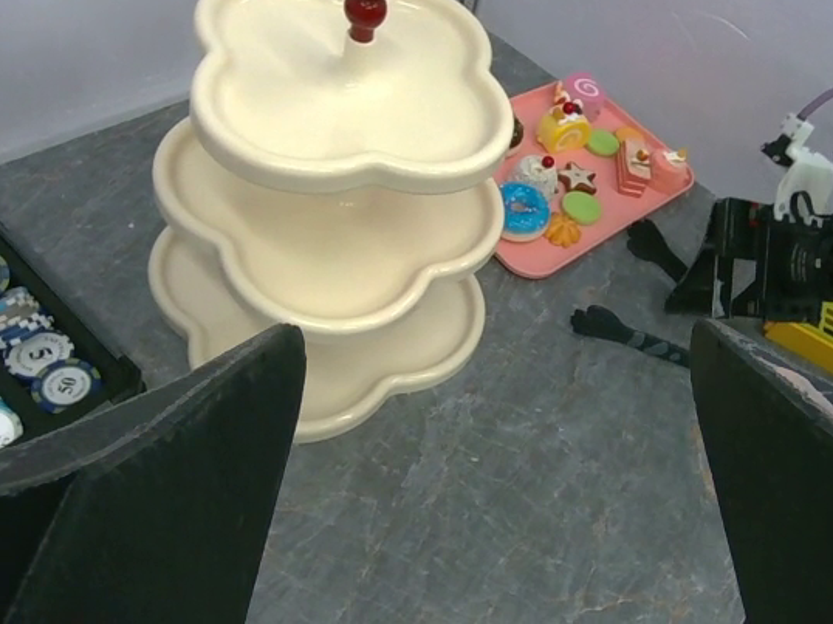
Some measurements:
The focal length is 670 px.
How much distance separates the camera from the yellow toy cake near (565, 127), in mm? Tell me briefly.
About 762 mm.
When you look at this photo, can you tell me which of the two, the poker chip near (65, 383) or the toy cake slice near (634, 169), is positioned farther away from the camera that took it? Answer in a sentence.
It's the toy cake slice.
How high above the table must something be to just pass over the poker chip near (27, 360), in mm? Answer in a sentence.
It reaches 43 mm.
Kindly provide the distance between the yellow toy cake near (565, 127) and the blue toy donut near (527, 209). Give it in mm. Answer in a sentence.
My estimate is 139 mm.
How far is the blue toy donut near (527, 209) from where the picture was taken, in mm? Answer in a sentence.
That's 677 mm.
